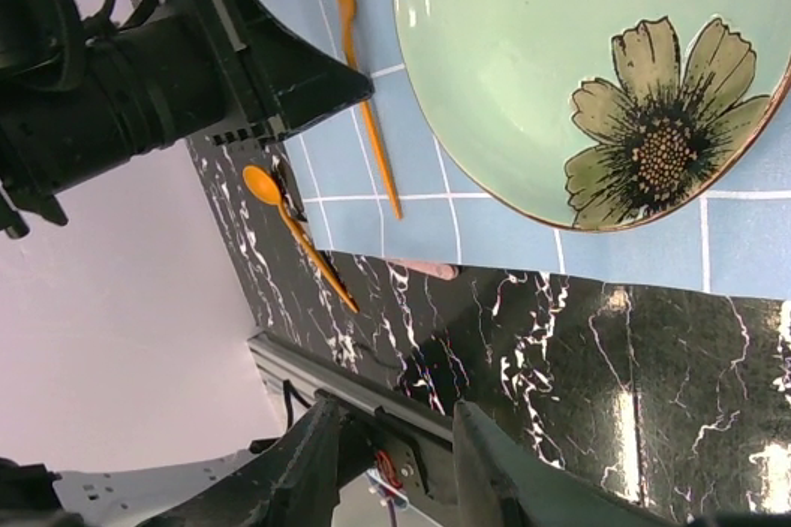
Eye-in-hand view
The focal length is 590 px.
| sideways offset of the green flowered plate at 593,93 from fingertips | 3.5 in to the right |
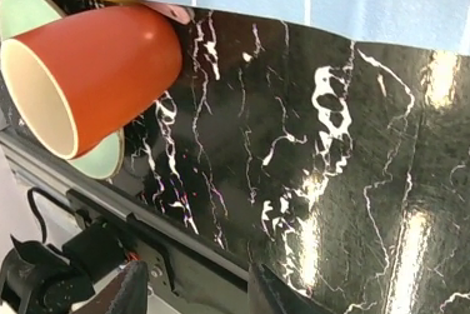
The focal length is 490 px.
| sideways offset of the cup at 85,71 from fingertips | 2.6 in to the left |
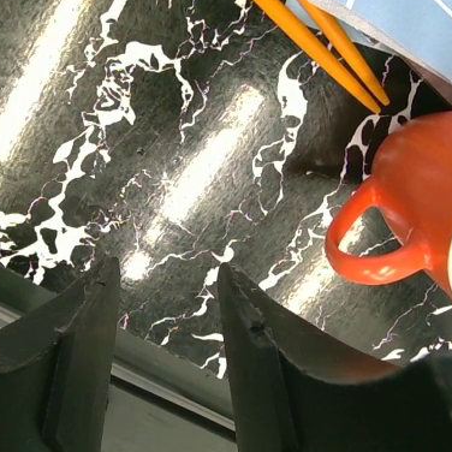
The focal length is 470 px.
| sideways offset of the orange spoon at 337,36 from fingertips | 3.2 in to the right |
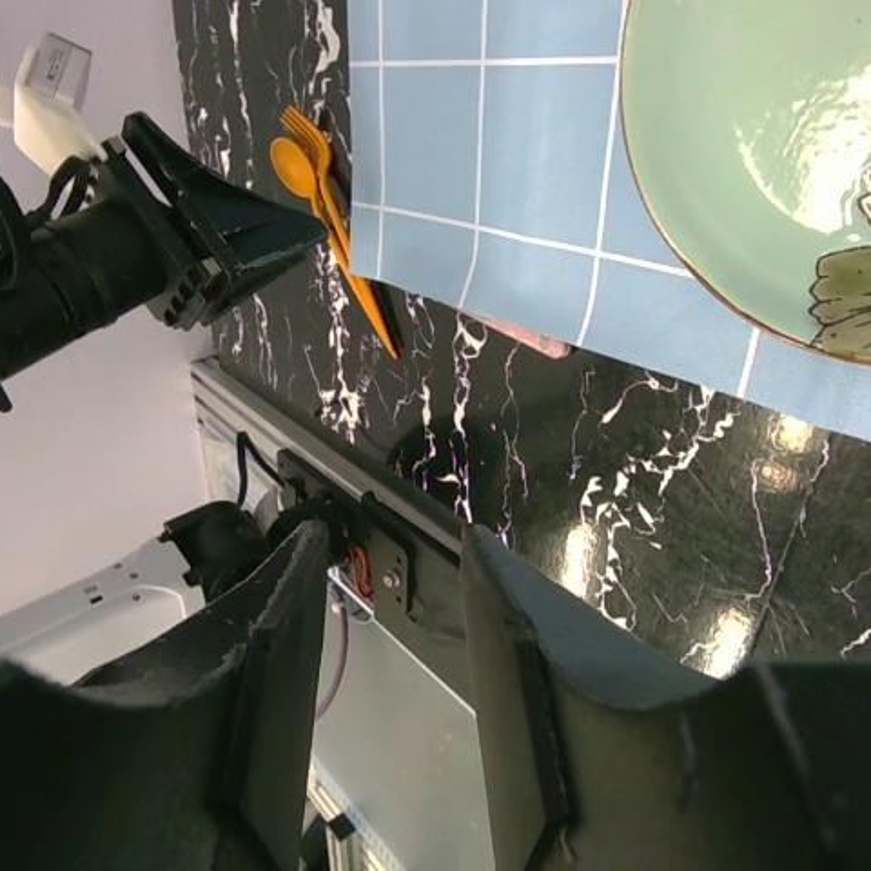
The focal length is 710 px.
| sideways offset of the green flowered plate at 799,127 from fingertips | 5.6 in to the right |
